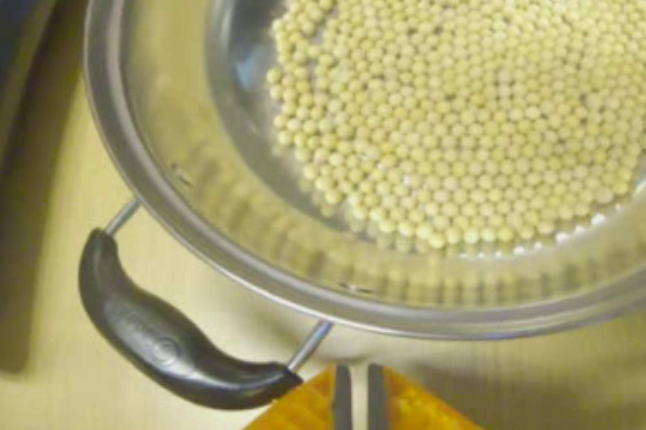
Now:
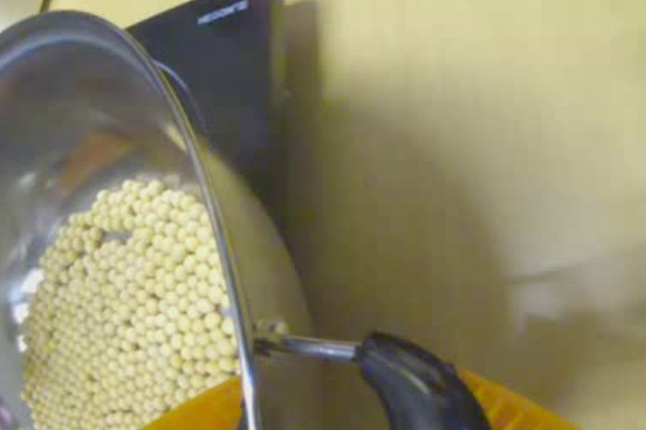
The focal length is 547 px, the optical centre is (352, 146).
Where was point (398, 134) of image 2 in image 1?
out of view
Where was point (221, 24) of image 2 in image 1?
out of view
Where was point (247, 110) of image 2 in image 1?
out of view
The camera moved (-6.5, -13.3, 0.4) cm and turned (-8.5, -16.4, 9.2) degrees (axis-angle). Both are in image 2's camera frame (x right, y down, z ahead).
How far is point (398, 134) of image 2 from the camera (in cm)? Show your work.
In image 1: out of view, so can't triangulate
Depth ≈ 29.5 cm
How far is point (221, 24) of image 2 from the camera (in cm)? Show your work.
In image 1: out of view, so can't triangulate
Depth ≈ 30.3 cm
